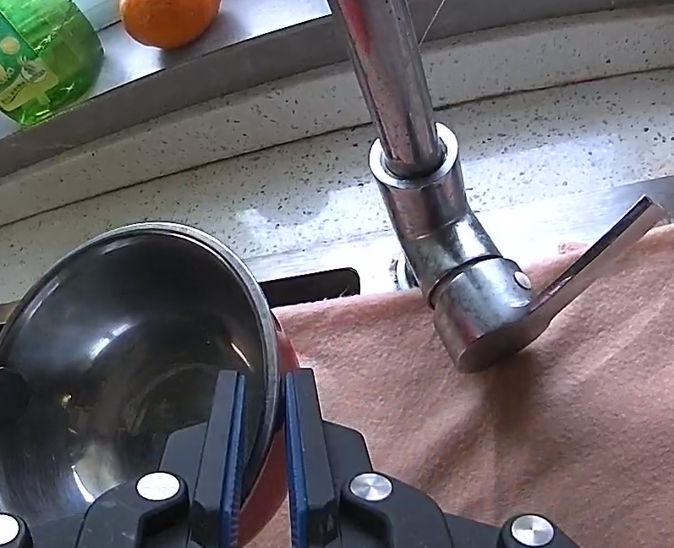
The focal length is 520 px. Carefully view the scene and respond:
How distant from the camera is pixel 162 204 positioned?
1.257ft

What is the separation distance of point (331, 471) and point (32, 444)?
4.78 inches

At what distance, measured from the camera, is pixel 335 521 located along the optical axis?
0.076m

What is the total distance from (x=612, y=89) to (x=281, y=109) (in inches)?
9.23

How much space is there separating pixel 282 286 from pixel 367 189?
0.272 ft

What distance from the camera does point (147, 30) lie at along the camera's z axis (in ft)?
1.014

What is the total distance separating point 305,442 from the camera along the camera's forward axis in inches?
3.67

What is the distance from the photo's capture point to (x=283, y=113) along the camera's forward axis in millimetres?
348

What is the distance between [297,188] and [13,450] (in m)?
0.251

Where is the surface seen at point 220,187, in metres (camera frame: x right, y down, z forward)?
(-0.085, -0.064, 0.374)

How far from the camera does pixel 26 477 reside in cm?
14.1

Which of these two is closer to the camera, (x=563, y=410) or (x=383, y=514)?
(x=383, y=514)

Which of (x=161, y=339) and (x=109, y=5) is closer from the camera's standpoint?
(x=161, y=339)

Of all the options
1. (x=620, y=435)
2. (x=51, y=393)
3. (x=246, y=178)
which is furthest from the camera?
(x=246, y=178)

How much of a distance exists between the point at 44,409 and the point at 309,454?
0.388 ft

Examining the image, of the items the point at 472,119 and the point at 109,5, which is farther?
the point at 109,5

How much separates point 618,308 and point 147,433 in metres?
0.198

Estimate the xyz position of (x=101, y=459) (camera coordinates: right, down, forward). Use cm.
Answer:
(-7.9, 6.5, 15.8)

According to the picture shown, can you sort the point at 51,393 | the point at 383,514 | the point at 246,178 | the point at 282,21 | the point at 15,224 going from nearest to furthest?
the point at 383,514 → the point at 51,393 → the point at 282,21 → the point at 246,178 → the point at 15,224

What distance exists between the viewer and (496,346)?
0.652ft

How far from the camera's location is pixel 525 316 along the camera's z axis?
18.3 cm

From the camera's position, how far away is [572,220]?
27.4 centimetres

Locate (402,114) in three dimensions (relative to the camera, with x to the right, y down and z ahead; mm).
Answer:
(23, -53, 171)
